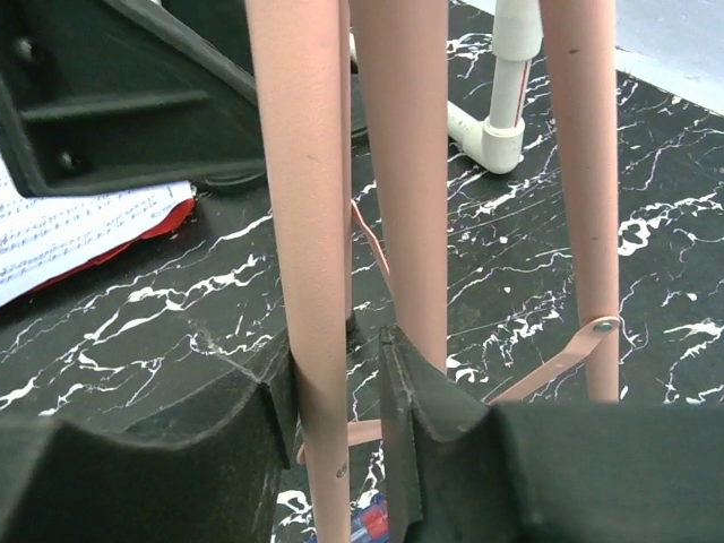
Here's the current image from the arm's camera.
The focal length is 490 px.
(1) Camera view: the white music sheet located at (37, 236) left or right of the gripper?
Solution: Left
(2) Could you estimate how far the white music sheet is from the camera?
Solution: 45.8 cm
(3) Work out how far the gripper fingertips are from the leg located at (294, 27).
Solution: 8.9 cm
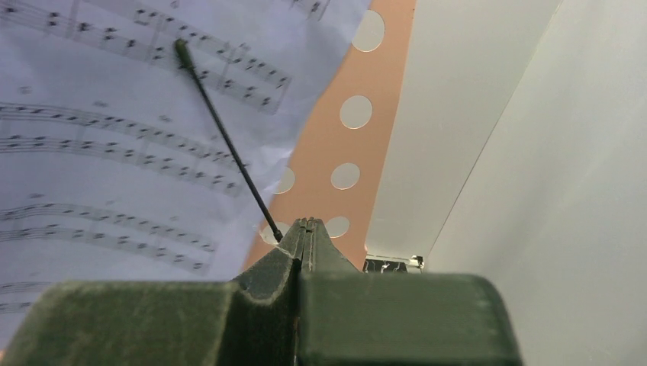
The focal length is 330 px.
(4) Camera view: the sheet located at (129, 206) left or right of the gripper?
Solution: Left
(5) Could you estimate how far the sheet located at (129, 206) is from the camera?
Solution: 17.8 cm
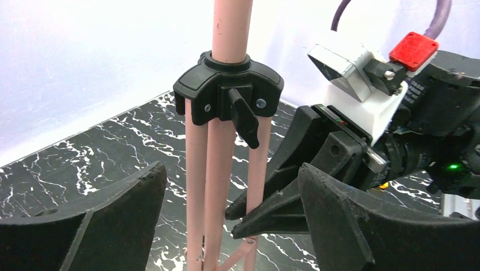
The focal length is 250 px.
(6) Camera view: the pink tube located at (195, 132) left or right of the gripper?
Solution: Left
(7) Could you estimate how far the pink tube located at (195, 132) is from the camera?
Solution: 15.0 cm
